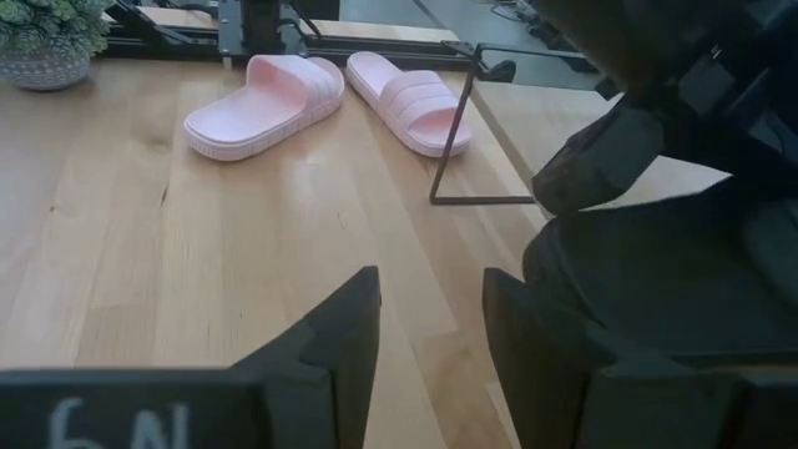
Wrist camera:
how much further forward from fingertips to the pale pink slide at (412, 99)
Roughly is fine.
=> 443 millimetres.
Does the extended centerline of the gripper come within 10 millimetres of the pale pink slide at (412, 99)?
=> Nope.
